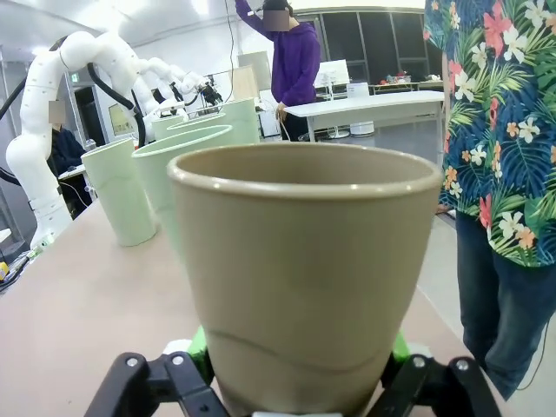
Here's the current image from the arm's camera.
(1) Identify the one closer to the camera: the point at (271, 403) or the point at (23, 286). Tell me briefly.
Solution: Looks like the point at (271, 403).
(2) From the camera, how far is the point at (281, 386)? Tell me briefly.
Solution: It's roughly 7.9 centimetres from the lens.
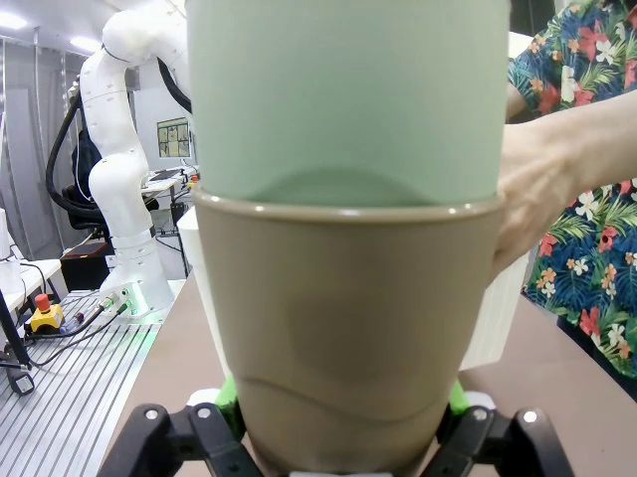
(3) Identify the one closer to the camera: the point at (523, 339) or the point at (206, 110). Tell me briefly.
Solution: Looks like the point at (206, 110).
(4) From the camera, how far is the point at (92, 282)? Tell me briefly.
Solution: It's roughly 203.8 centimetres from the lens.
